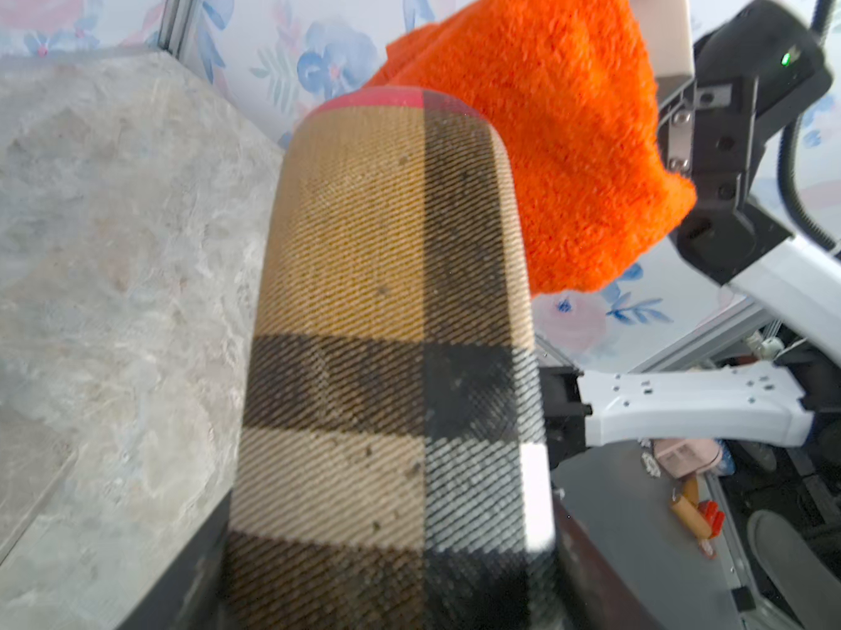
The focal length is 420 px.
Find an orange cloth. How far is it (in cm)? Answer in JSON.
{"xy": [539, 54], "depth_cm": 13.8}
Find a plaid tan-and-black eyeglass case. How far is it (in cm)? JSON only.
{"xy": [393, 524], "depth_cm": 6.8}
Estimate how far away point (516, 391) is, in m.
0.077
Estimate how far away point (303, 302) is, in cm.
8.1
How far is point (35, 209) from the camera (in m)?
0.420
